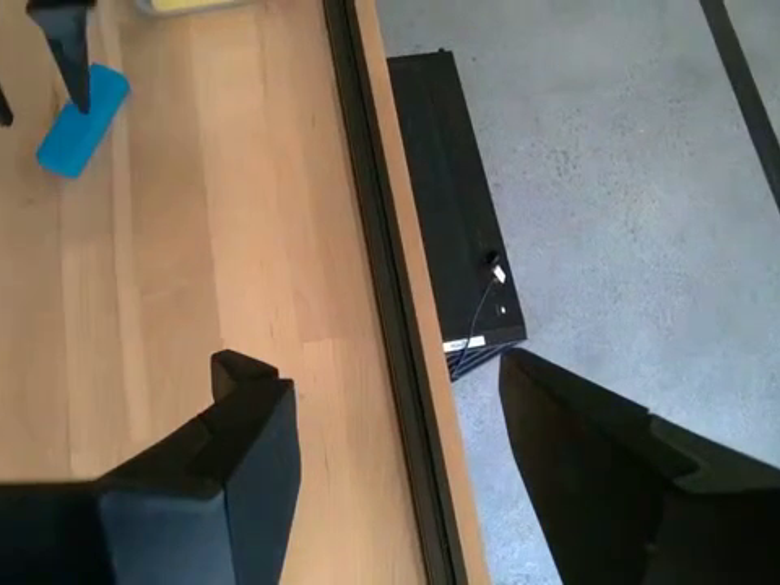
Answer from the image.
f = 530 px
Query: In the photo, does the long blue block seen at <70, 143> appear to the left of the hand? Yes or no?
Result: yes
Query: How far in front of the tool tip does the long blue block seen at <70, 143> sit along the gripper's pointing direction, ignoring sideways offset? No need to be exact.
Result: about 0.25 metres
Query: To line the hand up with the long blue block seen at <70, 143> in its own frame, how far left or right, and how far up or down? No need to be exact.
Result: 0.19 metres left, 0.03 metres up
